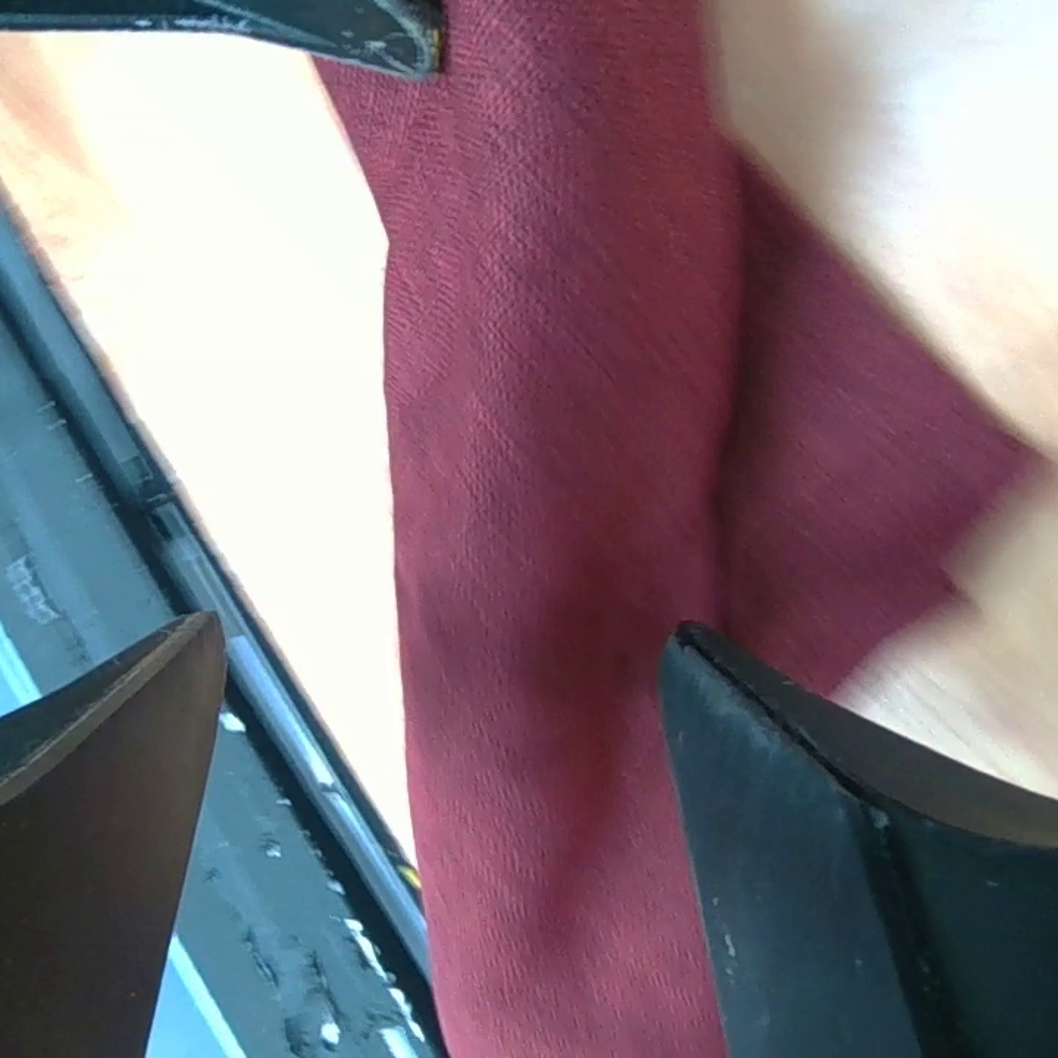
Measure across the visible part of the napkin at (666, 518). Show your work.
Real size ≈ 9.6 cm
Endpoints: (394, 553), (1026, 472)
Apparent size = √((1026 - 394)² + (553 - 472)²) = 637 px
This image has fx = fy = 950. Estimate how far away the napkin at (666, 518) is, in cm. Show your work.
Distance = focal length × real size / apparent size = 950 × 9.6 / 637 = 14.3 cm
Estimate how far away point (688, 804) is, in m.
0.13
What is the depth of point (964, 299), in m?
0.13
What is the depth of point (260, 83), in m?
0.20
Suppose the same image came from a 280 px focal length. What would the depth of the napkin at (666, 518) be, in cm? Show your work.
Distance = focal length × real size / apparent size = 280 × 9.6 / 637 = 4.2 cm
